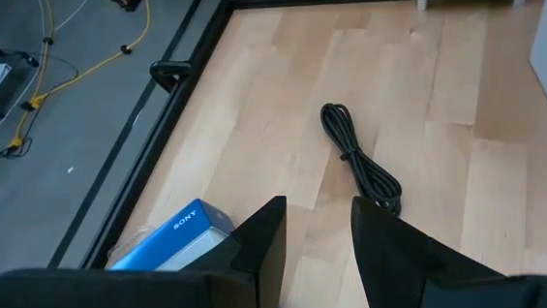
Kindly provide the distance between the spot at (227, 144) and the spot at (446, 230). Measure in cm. roughly 27.2 cm
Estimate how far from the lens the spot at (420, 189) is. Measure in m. roughly 0.303 m
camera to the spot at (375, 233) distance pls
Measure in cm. roughly 7.9 cm
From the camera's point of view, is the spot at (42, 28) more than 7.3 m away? nope
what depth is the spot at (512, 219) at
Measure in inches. roughly 10.3 in
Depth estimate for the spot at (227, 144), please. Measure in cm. roughly 41.8 cm
